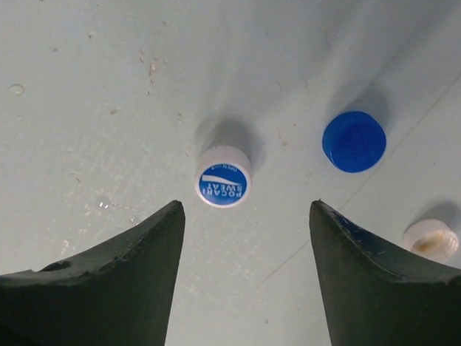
When the white bottle cap at (224, 170) and the blue cap at (354, 135) are slid together sideways, which edge of the white bottle cap at (224, 170) makes contact, left or right?
Options: right | left
right
A point further along the ray from the white bottle cap at (224, 170) past the blue cap at (354, 135) lies on which side of the blue cap at (354, 135), right or left?
Options: right | left
right
